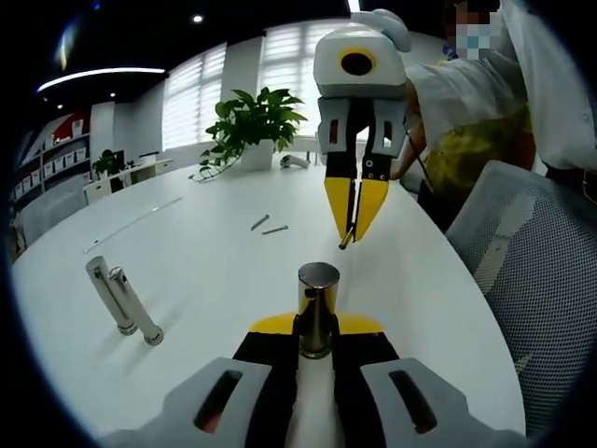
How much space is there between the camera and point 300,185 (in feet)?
1.711

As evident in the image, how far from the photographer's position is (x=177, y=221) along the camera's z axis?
0.286 metres

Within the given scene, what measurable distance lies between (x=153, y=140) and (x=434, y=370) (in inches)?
190.75

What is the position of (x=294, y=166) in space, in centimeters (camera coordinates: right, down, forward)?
(-8.5, -28.2, 88.2)

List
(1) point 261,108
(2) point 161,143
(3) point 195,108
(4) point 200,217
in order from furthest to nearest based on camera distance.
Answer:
(2) point 161,143, (3) point 195,108, (1) point 261,108, (4) point 200,217

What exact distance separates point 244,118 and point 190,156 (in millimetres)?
2955

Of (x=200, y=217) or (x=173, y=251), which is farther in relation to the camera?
(x=200, y=217)

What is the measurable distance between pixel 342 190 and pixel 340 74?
3.71 inches

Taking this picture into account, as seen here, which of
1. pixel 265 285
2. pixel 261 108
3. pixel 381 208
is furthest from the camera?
pixel 261 108

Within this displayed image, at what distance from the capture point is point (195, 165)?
1.022 meters

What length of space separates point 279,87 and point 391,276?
2662 millimetres

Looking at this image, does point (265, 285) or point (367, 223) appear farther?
point (265, 285)

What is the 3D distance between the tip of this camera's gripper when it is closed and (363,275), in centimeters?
8.6

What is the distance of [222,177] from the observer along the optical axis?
2.069ft

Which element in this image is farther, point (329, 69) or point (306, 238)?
point (306, 238)

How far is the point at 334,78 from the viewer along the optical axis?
122 mm

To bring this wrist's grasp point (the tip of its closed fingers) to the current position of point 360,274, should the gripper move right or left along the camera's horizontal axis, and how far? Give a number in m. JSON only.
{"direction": "right", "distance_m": 0.044}

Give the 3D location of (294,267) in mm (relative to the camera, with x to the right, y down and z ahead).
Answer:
(-19, 41, 197)

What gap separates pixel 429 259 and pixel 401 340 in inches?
5.15

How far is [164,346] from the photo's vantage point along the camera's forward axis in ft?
0.300

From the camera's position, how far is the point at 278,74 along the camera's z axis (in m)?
1.959

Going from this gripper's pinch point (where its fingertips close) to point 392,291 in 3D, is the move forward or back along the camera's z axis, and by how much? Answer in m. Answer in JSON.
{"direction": "forward", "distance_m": 0.049}

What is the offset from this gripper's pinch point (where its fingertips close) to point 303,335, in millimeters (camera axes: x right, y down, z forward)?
(-9, 4, -15)

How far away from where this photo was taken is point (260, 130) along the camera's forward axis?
0.661 meters

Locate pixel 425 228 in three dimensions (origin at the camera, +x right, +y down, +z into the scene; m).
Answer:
(0.193, 0.002, 0.297)

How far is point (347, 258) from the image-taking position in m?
0.215

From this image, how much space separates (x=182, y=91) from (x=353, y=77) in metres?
4.090
